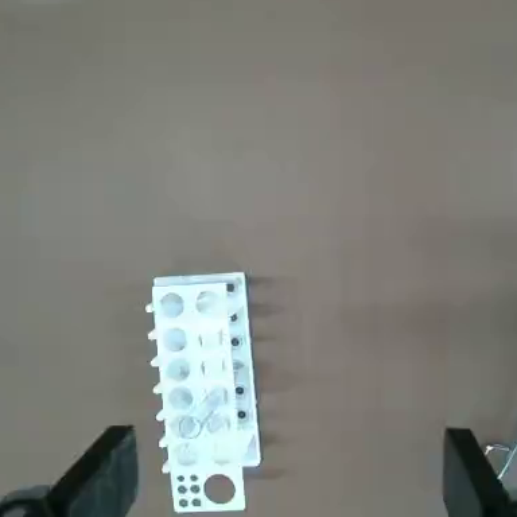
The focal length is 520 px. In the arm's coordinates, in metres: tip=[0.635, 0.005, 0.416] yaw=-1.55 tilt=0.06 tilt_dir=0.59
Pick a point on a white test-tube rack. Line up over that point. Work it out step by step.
White test-tube rack: pixel (205, 392)
Where the gripper would land: (333, 283)
Gap right in the picture ≈ -0.119 m
Gap up in the picture ≈ -0.093 m
Picture right, in the arm's axes = (cos(yaw), sin(yaw)) = (cos(-1.55), sin(-1.55)) = (0.021, -1.000)
Picture up, in the arm's axes = (-sin(yaw), cos(yaw)) = (1.000, 0.021)
Move = gap right × picture right + gap up × picture up = -0.119 × (0.021, -1.000) + (-0.093) × (1.000, 0.021) = (-0.095, 0.117) m
Goal = tip + move = (0.635, 0.005) + (-0.095, 0.117) = (0.540, 0.122) m
Length of the move = √((-0.095)² + 0.117²) = 0.151 m
Lined up to begin with (within 0.02 m)? 0.151 ≥ 0.02, so no
